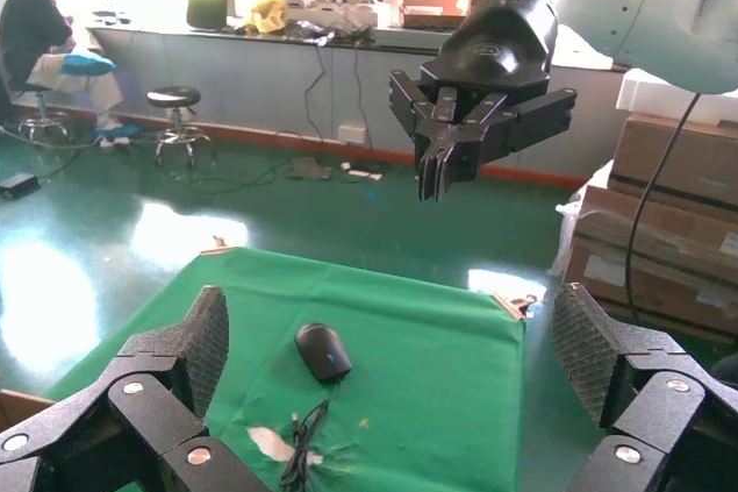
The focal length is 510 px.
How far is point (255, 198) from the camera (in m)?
2.690
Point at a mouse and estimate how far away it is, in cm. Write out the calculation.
Pixel: (322, 350)
Edge pixels: (308, 323), (338, 382)
Apparent size = √((338 - 308)² + (382 - 323)²) = 66 px
Physical size ≈ 9.1 cm
Distance = focal length × physical size / apparent size = 510 × 9.1 / 66 = 70.3 cm
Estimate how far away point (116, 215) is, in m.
2.475
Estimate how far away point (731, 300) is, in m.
1.694
